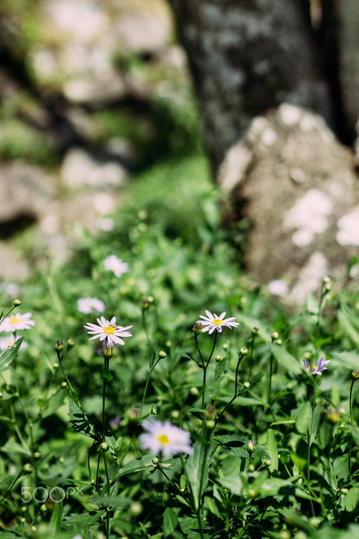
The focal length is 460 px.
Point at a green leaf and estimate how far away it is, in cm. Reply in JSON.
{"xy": [198, 470], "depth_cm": 28.3}
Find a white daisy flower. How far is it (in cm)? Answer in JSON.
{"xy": [165, 438], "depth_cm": 25.4}
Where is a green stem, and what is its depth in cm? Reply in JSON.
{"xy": [205, 374], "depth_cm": 28.9}
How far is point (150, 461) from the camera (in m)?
0.308
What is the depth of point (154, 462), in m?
0.298
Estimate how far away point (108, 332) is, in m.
0.313
